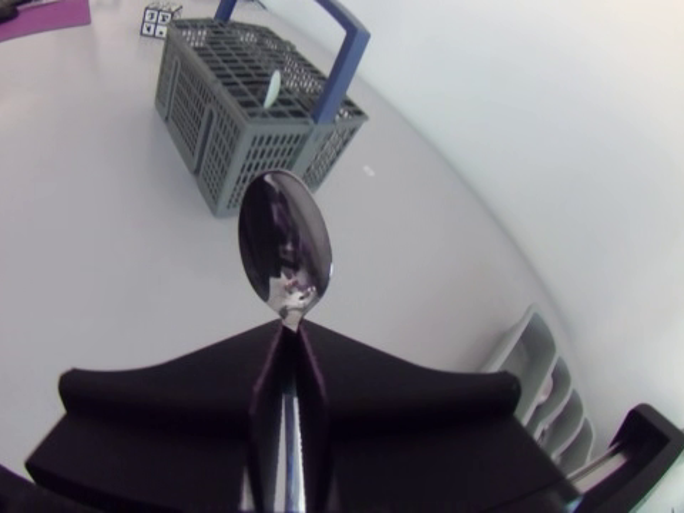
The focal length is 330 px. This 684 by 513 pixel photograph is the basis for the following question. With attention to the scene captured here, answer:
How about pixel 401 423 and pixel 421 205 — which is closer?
pixel 401 423

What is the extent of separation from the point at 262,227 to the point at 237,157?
0.167m

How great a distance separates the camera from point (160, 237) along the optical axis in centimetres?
25.8

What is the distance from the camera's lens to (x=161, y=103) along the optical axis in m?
0.321

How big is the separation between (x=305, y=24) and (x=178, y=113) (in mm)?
679

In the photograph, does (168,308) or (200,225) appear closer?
(168,308)

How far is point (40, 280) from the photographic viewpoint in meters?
0.176

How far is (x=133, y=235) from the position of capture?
244 mm

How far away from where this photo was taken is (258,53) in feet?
0.943

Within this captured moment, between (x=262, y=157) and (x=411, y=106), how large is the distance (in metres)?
0.541

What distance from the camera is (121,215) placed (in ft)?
0.807

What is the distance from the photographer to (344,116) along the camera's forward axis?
0.951 ft

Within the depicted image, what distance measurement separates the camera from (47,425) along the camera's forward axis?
5.16 inches

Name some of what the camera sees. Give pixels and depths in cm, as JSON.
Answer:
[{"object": "spoon", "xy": [285, 257], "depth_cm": 10.2}]

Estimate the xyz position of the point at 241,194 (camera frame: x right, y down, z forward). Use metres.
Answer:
(-0.092, -0.057, 0.285)

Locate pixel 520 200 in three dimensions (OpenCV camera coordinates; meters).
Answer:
(0.378, -0.110, 0.598)

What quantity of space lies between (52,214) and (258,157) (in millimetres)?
204

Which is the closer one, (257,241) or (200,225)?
(257,241)
